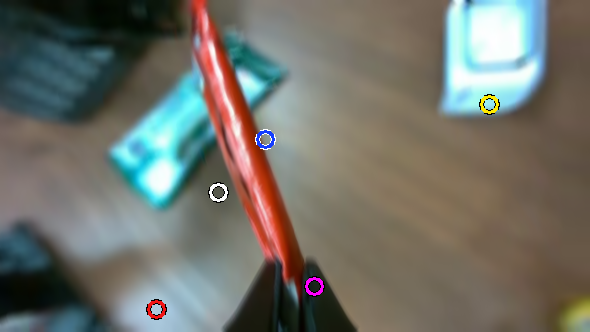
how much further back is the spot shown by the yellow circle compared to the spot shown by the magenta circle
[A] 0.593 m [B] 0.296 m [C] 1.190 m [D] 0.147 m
B
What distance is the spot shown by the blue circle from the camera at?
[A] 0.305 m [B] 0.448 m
B
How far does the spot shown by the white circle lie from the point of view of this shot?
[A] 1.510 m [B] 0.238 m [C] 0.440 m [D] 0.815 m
C
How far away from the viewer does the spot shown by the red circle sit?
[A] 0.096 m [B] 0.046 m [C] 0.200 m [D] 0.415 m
D
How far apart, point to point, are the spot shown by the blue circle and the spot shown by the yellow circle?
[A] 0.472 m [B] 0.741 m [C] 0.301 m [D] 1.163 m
C
